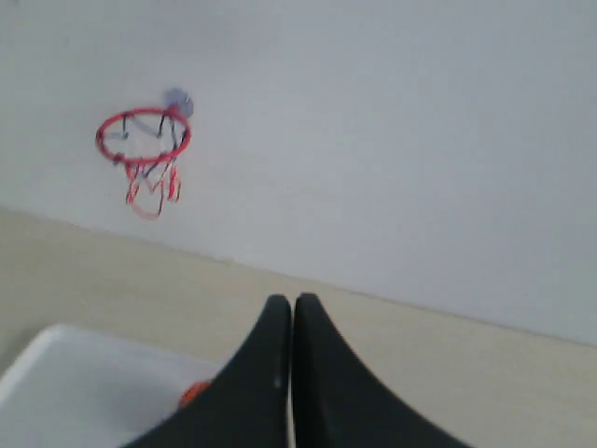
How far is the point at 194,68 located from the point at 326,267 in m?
0.321

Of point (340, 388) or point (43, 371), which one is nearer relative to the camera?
point (340, 388)

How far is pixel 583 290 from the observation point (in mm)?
576

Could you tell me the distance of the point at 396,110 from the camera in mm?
518

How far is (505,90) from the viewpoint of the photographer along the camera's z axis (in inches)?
18.79

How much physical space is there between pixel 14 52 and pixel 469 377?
70.4 cm

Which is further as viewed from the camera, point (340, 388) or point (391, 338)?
point (391, 338)

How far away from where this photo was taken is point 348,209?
0.601m

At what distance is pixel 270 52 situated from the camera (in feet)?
1.709

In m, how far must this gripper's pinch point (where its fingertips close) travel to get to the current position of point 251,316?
0.512

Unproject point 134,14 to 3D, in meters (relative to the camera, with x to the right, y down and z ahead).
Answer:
(-0.187, -0.219, 0.535)

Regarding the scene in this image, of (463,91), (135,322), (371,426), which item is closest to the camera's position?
(371,426)

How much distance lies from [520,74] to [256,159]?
314 millimetres

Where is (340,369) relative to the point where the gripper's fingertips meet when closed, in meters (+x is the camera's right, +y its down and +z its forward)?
(0.008, -0.003, -0.039)

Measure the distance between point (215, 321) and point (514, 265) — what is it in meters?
0.389

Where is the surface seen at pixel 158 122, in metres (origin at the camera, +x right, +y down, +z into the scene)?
(-0.172, -0.101, 0.572)

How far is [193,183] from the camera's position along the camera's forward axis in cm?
64.1

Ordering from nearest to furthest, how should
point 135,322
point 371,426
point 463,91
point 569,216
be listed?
1. point 371,426
2. point 463,91
3. point 569,216
4. point 135,322

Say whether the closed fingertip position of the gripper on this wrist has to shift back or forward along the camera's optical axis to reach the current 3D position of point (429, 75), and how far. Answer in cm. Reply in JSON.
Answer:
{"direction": "forward", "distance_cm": 36.9}

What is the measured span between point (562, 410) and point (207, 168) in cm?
52.0

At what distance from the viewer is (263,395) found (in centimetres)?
7.2

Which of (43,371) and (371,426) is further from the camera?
(43,371)

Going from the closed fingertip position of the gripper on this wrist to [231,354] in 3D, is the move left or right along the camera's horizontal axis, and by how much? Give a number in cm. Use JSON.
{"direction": "left", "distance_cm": 7.9}

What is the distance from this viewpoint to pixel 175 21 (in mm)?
528

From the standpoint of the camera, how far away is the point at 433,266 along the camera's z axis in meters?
0.614

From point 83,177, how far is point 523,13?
1.966 ft

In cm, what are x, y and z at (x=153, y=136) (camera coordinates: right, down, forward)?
(-18.1, -8.5, 58.2)
